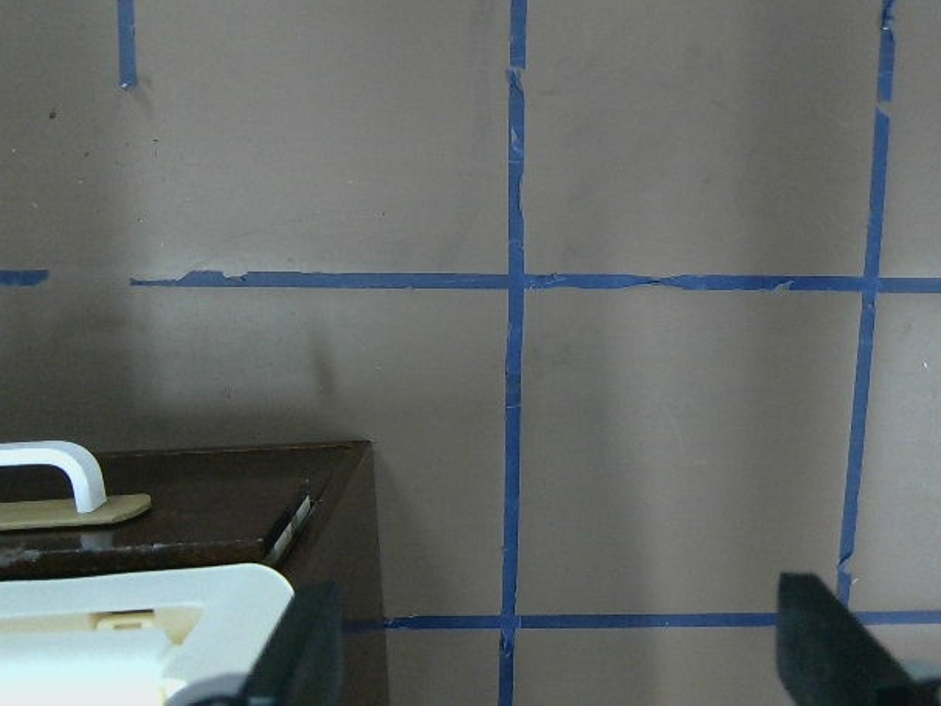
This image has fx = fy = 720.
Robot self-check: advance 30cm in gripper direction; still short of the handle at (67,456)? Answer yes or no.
No.

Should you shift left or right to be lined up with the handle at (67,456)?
Left.

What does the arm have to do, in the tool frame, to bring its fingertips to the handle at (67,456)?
Left: 23.1cm, down: 2.2cm, forward: 20.0cm.

